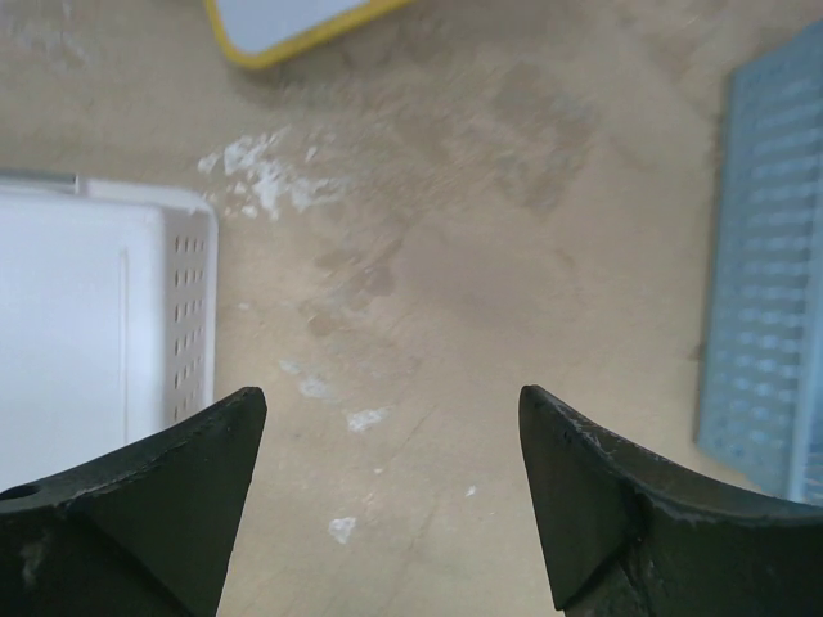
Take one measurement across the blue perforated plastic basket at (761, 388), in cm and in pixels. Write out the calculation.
Physical size: about 26.8 cm
Opposite edges: (760, 58), (760, 486)
Apparent size = 486 - 58 = 428 px
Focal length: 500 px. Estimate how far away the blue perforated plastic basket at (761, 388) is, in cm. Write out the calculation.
Depth = focal length * physical size / apparent size = 500 * 26.8 / 428 = 31.3 cm
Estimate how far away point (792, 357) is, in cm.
28.3
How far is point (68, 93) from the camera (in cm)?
24.8
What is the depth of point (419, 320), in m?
0.304
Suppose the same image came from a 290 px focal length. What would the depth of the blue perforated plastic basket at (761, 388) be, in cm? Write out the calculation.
Depth = focal length * physical size / apparent size = 290 * 26.8 / 428 = 18.2 cm
